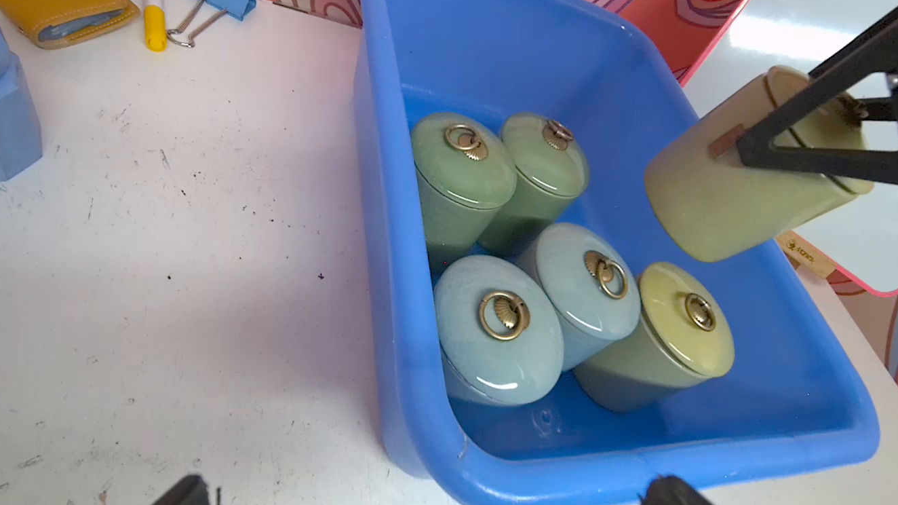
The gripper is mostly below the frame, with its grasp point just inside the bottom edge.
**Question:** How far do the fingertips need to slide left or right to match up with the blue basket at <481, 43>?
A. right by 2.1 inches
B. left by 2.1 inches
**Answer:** A

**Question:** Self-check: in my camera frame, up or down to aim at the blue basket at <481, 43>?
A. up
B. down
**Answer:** A

